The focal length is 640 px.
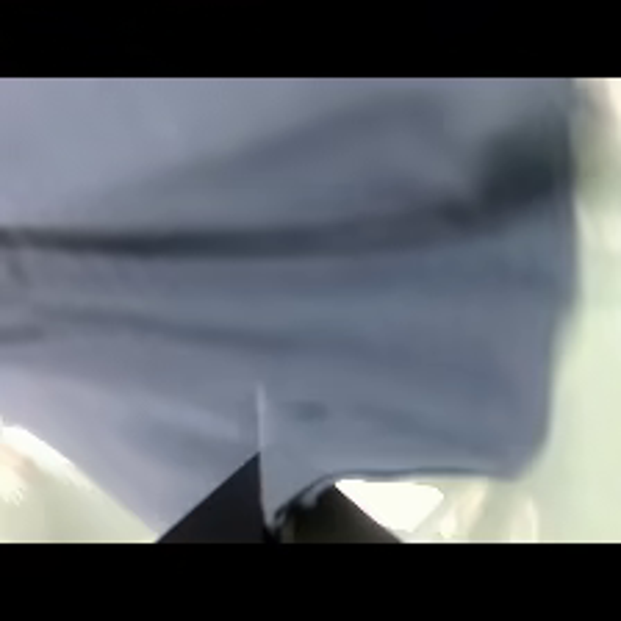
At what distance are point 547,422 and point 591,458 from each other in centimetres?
1.8

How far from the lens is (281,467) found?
0.187 meters

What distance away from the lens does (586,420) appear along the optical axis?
0.704 ft

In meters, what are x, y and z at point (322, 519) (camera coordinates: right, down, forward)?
(0.012, 0.039, 0.142)

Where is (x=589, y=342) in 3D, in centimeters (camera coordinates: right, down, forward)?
(10.3, -0.1, 20.5)

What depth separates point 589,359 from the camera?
0.679ft

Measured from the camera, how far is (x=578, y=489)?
227 mm

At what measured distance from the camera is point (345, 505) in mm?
150

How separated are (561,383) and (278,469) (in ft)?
0.345

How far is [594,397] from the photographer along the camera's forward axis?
210 mm

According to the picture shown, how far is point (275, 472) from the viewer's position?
0.601ft

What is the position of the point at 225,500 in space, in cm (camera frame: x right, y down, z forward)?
(-1.0, 3.7, 15.2)

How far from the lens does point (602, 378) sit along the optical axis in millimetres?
206

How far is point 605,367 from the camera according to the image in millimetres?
203
